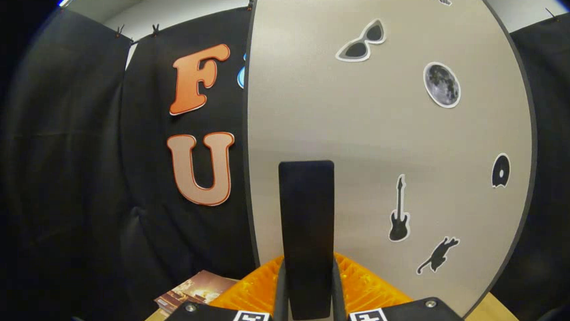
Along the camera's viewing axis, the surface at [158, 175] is 30.1 inches out.
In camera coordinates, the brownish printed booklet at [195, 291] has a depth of 18.6 inches.
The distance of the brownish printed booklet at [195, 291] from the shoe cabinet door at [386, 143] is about 25.0 inches.
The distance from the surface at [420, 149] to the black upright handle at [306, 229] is 4.9 inches.
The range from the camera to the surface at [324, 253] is 5.0 inches.
